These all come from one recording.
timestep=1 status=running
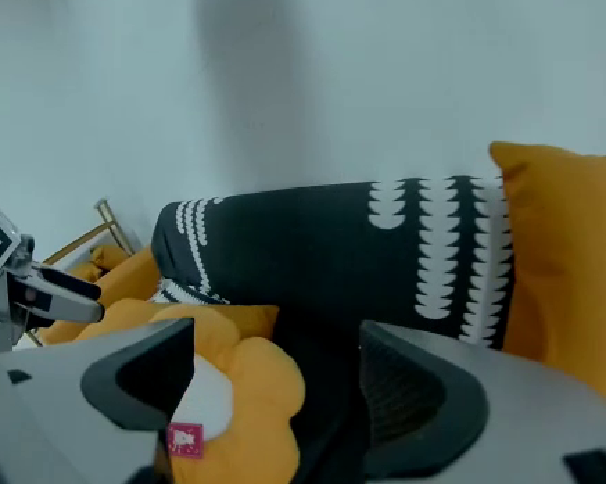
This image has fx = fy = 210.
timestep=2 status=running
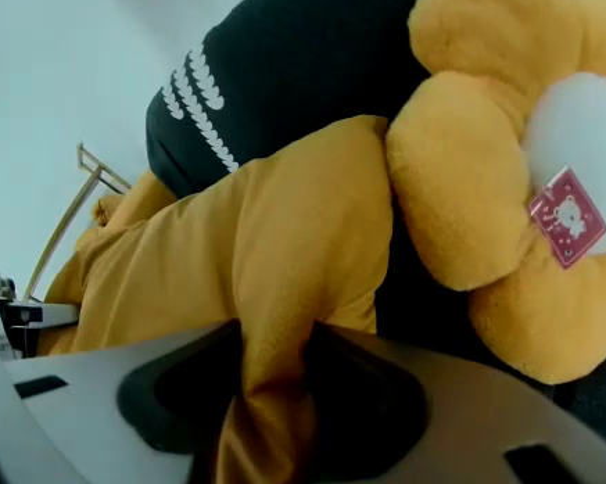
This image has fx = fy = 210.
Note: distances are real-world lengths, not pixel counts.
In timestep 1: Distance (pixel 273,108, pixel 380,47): 18.6 cm.
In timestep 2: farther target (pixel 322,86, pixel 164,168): Pixel 164,168.
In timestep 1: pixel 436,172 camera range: 24.8 cm.
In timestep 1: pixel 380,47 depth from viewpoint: 19.2 cm.
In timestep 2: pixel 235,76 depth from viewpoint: 24.2 cm.
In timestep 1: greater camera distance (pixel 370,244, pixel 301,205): Pixel 301,205.
